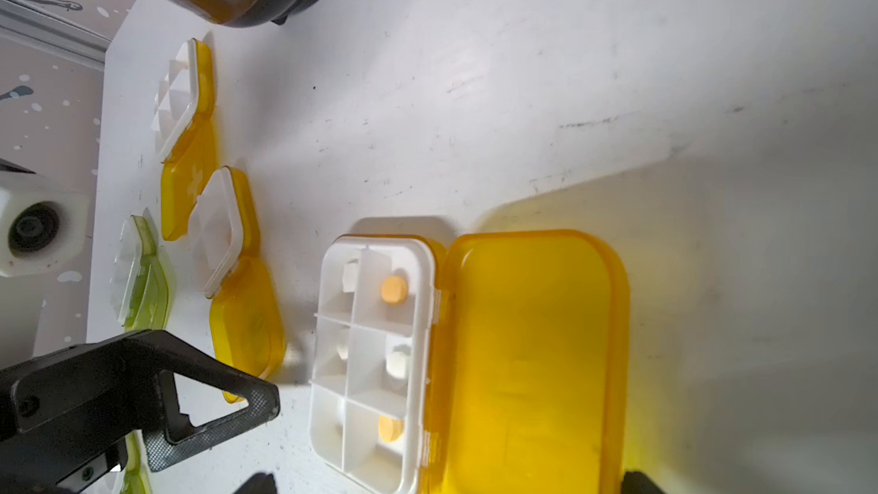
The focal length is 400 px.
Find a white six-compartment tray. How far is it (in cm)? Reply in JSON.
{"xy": [368, 357], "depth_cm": 16.3}
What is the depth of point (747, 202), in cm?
9.8
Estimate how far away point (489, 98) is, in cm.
14.7
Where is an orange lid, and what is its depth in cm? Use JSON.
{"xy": [528, 377], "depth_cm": 12.5}
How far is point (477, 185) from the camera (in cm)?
14.9
